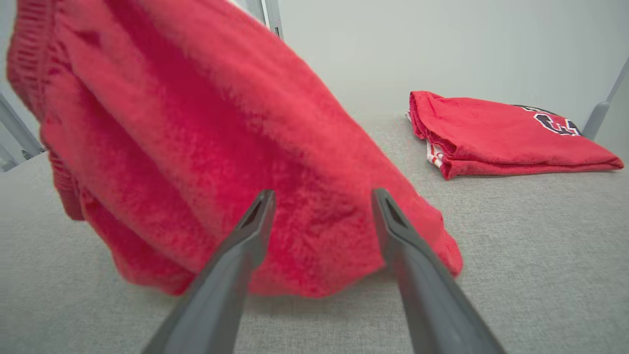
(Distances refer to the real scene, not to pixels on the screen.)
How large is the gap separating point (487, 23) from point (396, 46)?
0.755 feet

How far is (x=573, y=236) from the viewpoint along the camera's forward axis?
0.196 metres

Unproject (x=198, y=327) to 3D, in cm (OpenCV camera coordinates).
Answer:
(-2.7, 3.5, 5.5)

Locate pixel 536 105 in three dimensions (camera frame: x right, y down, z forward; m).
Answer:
(0.673, -0.214, 0.708)

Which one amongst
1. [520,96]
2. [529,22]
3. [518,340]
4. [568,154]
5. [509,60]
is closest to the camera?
[518,340]

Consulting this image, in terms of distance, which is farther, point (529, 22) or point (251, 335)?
point (529, 22)

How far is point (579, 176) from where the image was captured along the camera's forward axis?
0.254 metres

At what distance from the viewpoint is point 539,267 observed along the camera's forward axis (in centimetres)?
18.0

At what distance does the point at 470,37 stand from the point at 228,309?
814mm

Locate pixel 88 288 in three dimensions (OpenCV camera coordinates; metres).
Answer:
(-0.202, 0.100, 0.207)

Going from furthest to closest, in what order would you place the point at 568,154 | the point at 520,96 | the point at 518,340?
the point at 520,96 > the point at 568,154 > the point at 518,340

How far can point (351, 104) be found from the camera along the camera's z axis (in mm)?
752

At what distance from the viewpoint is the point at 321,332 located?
16.5 centimetres

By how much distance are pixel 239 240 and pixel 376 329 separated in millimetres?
134

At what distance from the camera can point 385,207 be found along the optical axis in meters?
0.094

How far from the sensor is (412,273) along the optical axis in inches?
2.72

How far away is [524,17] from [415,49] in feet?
0.891

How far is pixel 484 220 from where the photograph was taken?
8.57 inches

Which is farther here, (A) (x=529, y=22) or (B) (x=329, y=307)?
(A) (x=529, y=22)

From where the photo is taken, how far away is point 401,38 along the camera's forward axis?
2.089 feet

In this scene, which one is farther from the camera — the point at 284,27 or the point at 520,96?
the point at 520,96

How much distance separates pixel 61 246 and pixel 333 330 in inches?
11.77

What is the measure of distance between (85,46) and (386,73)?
707mm
